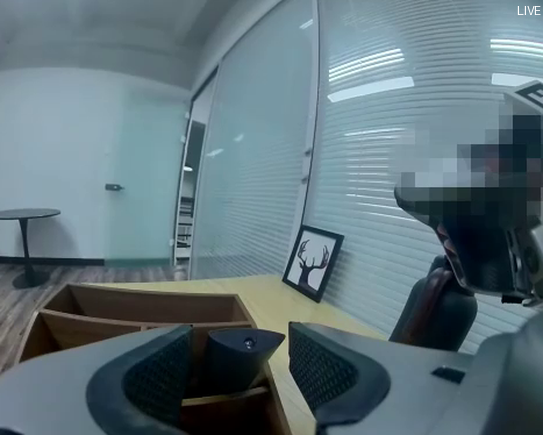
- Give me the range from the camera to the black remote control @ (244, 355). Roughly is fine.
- approximately 8 centimetres
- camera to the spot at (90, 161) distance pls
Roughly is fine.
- approximately 138 centimetres
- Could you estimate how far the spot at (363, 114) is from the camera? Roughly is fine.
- approximately 50 centimetres
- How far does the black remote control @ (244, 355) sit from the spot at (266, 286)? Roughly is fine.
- approximately 47 centimetres
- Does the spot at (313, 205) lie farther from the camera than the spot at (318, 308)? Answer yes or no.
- yes
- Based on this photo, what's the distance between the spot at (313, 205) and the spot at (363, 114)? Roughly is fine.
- approximately 34 centimetres
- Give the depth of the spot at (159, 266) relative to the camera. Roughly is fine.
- approximately 206 centimetres
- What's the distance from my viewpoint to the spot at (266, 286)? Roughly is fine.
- approximately 52 centimetres
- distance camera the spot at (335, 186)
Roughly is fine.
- approximately 57 centimetres
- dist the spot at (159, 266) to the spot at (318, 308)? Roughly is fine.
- approximately 235 centimetres
